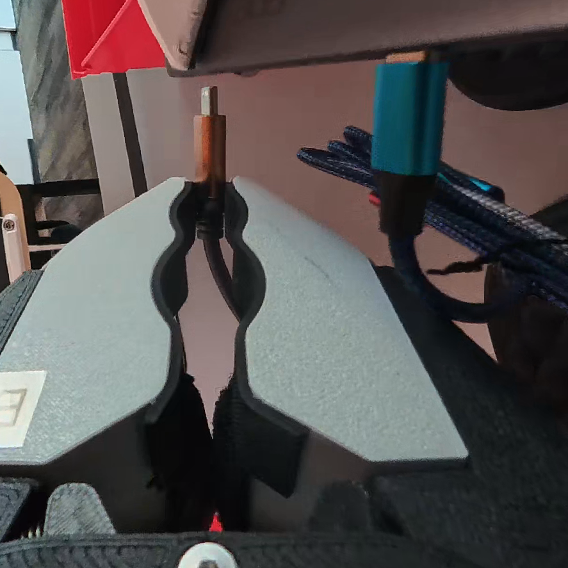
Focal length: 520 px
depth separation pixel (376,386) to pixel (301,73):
263 mm
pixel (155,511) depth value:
254 mm
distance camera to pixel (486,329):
274 mm
